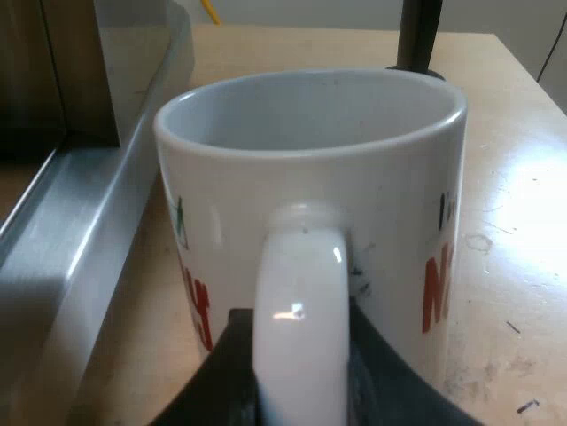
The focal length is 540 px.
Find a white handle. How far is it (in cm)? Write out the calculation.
Location: (299, 302)
Endpoints: (252, 326), (349, 326)
Size in pixels = 349 − 252 = 97 px
True size ≈ 1.6 cm
Depth = focal length × true size ÷ size in pixels = 540 × 1.6 ÷ 97 = 8.9 cm
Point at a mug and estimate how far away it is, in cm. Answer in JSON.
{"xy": [311, 169], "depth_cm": 11.7}
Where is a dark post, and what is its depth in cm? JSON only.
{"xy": [416, 35], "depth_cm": 37.2}
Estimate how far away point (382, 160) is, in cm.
12.4
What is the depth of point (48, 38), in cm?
19.6
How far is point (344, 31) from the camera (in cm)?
47.5
